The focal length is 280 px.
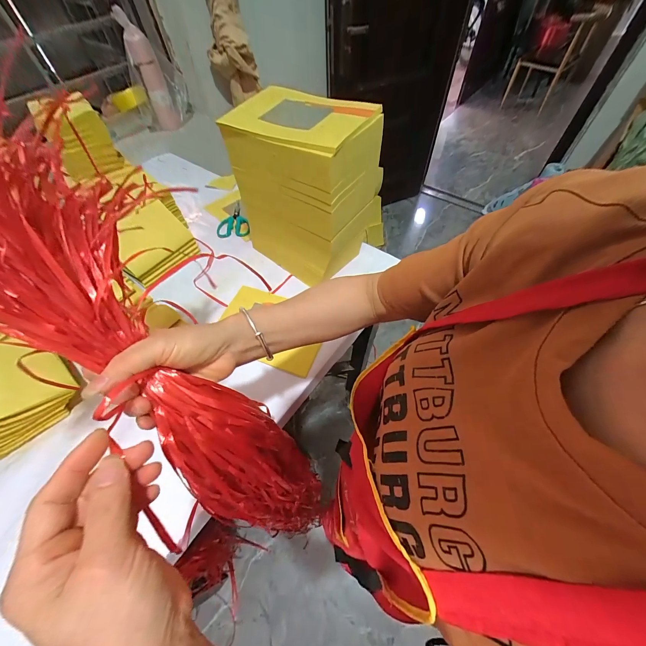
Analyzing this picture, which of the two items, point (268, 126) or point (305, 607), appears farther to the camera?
point (305, 607)

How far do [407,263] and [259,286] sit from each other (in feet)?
1.712

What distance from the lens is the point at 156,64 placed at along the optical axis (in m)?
0.889

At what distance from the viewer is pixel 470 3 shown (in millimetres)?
1799

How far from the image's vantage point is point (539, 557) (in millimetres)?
126

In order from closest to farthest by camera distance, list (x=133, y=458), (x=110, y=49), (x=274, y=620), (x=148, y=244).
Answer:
(x=133, y=458) < (x=148, y=244) < (x=274, y=620) < (x=110, y=49)

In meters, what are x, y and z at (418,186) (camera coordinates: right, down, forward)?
(0.865, -1.236, 2.553)

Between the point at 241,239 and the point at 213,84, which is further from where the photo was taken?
the point at 213,84

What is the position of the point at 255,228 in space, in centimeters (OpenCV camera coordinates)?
(-15.8, -22.0, 65.7)

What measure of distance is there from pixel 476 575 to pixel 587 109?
2.333 m

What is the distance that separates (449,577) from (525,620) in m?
0.039

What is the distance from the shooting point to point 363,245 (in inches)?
27.42

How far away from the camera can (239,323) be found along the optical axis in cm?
25.9

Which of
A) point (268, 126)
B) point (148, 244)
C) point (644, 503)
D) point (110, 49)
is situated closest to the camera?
point (644, 503)

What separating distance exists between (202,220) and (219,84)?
641 millimetres

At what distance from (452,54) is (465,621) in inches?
113.86

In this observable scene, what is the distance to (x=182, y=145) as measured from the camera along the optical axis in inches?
44.36

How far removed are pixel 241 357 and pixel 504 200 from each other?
2.507 metres

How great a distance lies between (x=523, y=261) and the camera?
0.616 ft

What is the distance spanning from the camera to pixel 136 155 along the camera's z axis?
1081 mm

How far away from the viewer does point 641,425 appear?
0.376 feet

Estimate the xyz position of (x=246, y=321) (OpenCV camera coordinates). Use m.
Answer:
(-0.072, -0.002, 0.265)

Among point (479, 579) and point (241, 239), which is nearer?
point (479, 579)
